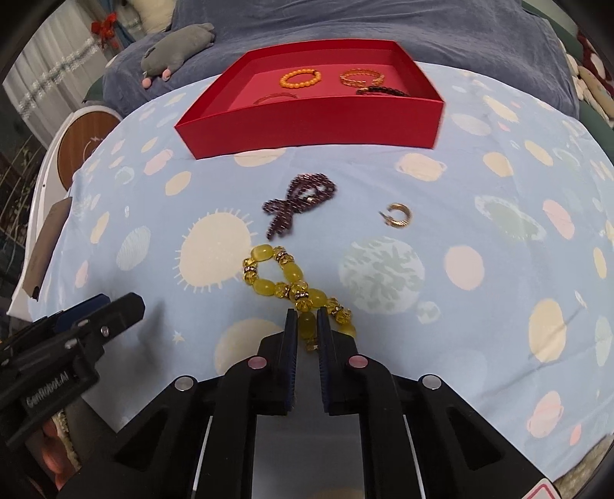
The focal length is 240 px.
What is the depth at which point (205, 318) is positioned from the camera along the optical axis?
0.465 feet

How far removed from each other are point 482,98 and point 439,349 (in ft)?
1.152

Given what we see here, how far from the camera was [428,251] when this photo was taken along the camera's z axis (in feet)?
0.448

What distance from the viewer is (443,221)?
0.143 m

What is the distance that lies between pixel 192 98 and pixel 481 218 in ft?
1.561

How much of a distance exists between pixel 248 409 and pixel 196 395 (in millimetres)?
20

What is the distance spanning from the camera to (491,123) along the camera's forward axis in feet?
0.611

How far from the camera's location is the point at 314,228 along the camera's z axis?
157 millimetres

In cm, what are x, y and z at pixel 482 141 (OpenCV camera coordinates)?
(18.0, -12.1, 17.4)

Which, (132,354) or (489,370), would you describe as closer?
(489,370)

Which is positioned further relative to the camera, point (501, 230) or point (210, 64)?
point (210, 64)

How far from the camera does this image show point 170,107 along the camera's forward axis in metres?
0.340

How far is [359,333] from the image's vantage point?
12.4cm

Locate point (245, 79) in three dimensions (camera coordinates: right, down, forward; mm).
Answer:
(-99, -280, 286)

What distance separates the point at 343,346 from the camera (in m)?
0.091

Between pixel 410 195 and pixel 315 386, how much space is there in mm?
140

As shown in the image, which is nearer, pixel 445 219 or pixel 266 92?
pixel 445 219
